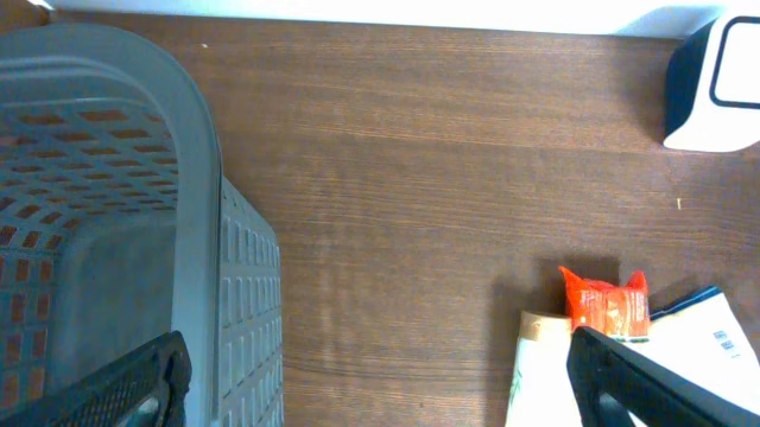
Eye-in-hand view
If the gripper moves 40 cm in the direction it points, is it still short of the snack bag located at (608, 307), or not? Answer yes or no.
no
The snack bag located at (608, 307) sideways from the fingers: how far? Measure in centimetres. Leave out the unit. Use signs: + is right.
22.2
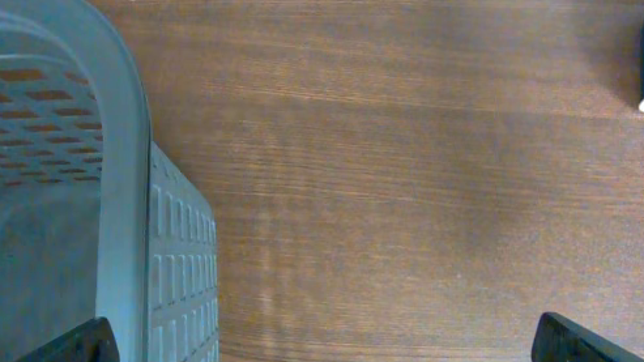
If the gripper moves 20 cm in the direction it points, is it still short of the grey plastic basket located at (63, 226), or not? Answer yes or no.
yes
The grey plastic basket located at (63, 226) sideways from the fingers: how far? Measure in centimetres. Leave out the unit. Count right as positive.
-27.1
